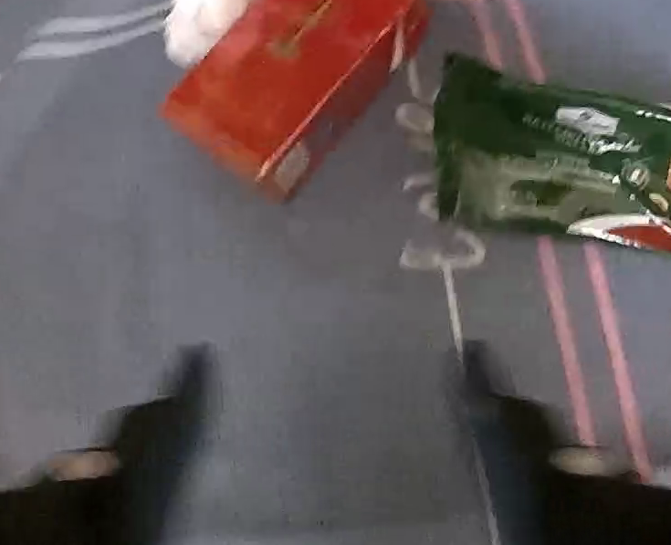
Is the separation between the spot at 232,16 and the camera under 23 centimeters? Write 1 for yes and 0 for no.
1
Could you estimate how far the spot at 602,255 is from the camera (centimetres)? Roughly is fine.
I'd estimate 14 centimeters.
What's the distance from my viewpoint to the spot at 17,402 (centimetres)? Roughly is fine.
About 17 centimeters.
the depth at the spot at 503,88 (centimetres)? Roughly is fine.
I'd say 13 centimeters.
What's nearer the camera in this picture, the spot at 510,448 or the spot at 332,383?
The spot at 510,448 is nearer the lens.
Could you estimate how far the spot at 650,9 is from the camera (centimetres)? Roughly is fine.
Around 16 centimeters.
